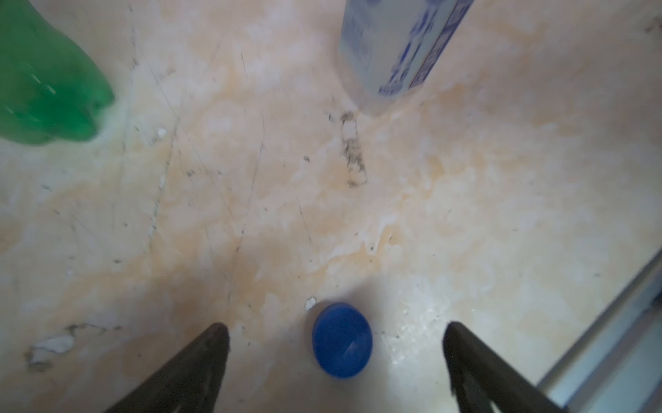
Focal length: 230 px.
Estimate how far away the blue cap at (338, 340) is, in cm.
11.9
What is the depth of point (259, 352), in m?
0.124
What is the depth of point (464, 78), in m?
0.203
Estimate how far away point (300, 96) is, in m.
0.176
